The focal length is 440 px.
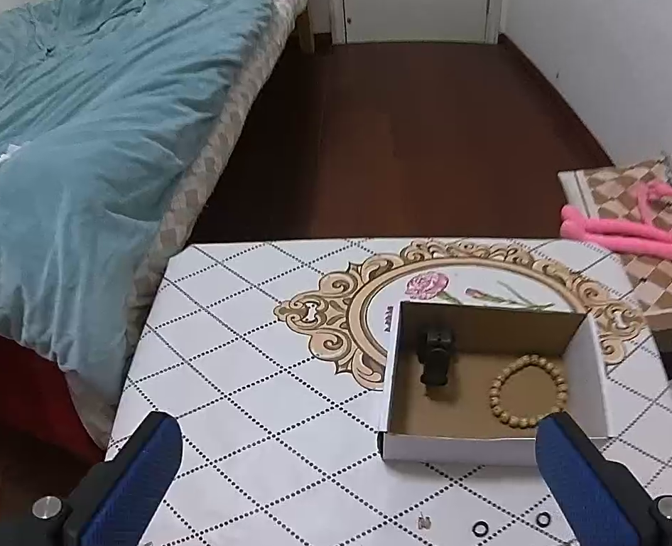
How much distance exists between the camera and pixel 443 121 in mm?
1537

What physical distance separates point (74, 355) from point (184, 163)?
0.333 metres

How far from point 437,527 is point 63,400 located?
45.4cm

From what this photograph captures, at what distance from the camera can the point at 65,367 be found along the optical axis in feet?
1.220

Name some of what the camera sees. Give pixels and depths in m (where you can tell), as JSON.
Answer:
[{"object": "open cardboard box", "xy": [403, 448], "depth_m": 0.308}, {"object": "blue duvet", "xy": [18, 161], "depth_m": 0.406}, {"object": "wooden bead bracelet", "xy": [527, 392]}, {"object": "black band", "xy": [435, 359]}]

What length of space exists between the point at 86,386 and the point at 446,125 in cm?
147.0

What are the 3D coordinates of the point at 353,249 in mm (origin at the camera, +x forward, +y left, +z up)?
(507, -20, 28)

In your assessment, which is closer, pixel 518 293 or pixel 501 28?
pixel 518 293

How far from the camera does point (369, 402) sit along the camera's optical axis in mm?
378

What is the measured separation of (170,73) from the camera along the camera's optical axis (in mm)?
646

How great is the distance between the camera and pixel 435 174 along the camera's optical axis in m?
1.325

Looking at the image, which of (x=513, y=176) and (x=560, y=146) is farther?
(x=560, y=146)

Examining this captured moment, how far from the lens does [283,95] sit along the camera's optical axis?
1.792 meters

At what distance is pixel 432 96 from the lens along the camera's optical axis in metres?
1.690

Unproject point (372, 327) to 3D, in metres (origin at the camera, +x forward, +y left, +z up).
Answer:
(0.432, -0.036, -0.054)

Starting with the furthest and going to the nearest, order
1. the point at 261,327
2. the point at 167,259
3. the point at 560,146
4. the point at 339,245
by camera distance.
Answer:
the point at 560,146
the point at 167,259
the point at 339,245
the point at 261,327

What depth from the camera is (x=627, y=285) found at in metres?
0.434

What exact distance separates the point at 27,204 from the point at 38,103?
1.836ft
